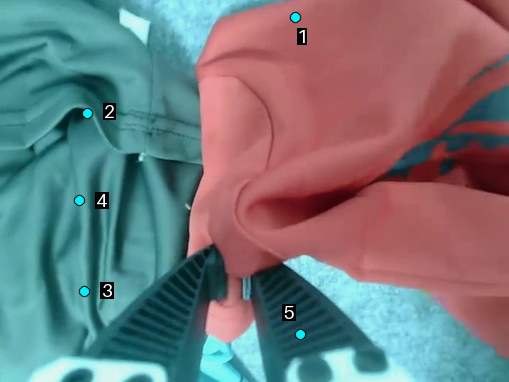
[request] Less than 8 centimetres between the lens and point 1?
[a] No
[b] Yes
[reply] [a]
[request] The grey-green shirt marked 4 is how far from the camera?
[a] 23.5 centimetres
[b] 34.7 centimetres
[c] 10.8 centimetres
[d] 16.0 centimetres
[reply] [d]
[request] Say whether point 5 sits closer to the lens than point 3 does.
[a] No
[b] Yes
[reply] [b]
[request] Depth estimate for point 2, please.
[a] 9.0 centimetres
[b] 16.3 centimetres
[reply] [b]
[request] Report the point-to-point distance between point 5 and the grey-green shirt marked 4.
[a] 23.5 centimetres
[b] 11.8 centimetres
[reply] [b]
